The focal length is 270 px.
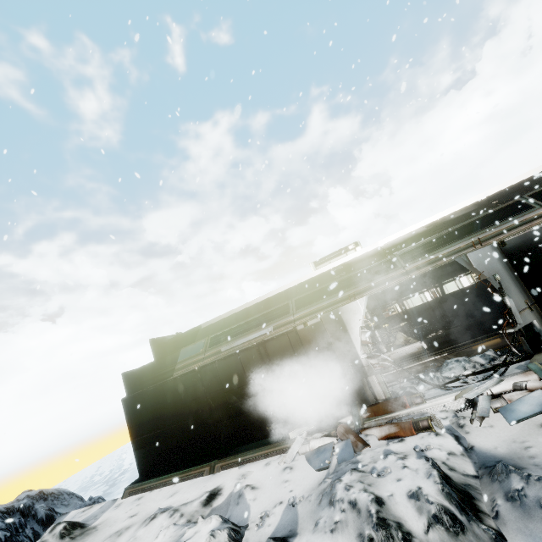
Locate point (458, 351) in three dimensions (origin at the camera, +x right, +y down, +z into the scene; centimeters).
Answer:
(719, 310, 1039)

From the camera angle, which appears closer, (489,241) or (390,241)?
(489,241)

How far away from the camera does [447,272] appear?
14.2 m

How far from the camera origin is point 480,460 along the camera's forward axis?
446cm

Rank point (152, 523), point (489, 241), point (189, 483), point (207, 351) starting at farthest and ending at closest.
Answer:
point (207, 351)
point (189, 483)
point (489, 241)
point (152, 523)

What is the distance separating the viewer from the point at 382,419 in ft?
20.8

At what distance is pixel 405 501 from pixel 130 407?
950 centimetres

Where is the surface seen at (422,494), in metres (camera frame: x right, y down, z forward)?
(2.00, 2.97, 3.59)

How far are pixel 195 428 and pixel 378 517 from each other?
6.95 meters

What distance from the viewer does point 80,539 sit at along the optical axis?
681 centimetres

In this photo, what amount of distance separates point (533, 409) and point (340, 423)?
385cm

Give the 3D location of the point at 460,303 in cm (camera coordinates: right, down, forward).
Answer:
(970, 167, 1388)

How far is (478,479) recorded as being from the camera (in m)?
4.12

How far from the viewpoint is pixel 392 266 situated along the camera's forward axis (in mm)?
12609

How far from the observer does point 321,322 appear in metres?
7.75

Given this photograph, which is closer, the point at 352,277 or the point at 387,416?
the point at 387,416

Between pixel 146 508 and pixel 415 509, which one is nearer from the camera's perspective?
pixel 415 509

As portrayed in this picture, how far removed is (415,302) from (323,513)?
12715 mm

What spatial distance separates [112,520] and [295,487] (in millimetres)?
5694

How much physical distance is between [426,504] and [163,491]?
7.64 metres

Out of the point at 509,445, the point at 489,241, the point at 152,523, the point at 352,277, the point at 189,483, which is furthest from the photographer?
the point at 352,277

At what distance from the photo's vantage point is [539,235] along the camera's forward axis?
6.50m

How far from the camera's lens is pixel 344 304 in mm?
8008
